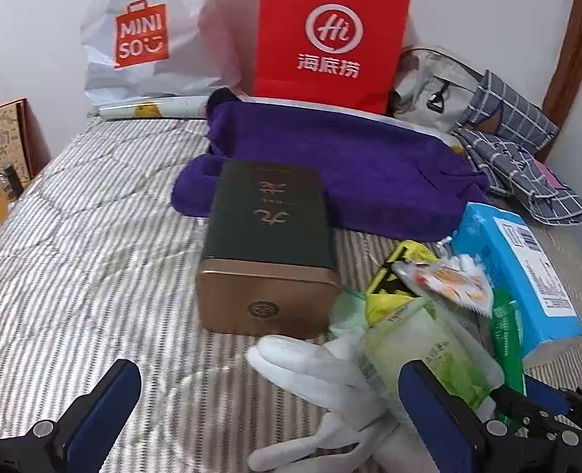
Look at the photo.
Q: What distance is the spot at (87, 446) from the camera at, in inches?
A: Roughly 2.2 inches from the viewpoint.
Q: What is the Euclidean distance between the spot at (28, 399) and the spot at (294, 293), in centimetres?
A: roughly 19.6 centimetres
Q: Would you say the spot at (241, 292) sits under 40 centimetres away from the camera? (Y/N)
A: Y
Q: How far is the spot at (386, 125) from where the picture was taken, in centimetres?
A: Depth: 42.8 centimetres.
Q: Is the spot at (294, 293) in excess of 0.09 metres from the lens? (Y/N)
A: Y
